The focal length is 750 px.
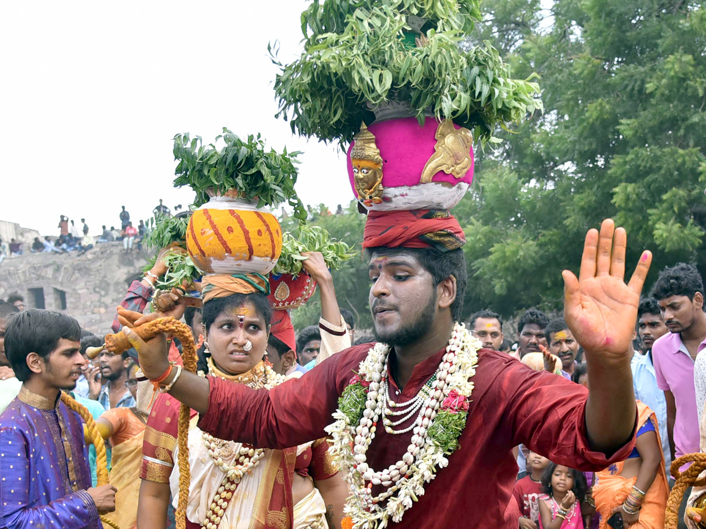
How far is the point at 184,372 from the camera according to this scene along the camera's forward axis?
117 inches

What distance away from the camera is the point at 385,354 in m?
3.21

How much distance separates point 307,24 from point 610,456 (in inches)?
89.0

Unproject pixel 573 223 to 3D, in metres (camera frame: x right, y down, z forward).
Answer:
(4.36, -0.82, 14.78)

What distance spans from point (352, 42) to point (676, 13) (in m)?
13.3

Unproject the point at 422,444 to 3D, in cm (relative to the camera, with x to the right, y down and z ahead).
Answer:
(26, 69, 286)

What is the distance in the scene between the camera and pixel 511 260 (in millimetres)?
15375

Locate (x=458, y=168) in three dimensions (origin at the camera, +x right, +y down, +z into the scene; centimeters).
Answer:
(44, -40, 314)

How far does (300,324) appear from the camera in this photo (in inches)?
833

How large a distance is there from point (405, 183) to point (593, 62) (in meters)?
13.1

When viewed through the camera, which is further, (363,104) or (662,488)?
(662,488)

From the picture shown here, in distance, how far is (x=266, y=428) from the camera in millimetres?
3176

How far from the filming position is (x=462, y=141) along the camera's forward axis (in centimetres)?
319

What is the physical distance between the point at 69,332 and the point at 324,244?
5.45 ft

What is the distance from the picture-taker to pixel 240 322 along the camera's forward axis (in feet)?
12.9

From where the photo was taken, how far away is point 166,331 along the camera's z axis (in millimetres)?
2811

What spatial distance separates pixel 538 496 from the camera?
573 cm

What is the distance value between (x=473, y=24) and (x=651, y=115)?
444 inches

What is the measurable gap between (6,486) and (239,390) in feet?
4.84

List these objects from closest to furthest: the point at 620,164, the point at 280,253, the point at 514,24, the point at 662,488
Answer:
the point at 280,253
the point at 662,488
the point at 620,164
the point at 514,24

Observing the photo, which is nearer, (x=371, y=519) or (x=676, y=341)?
(x=371, y=519)

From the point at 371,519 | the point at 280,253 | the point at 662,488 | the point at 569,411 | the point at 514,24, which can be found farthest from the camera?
the point at 514,24
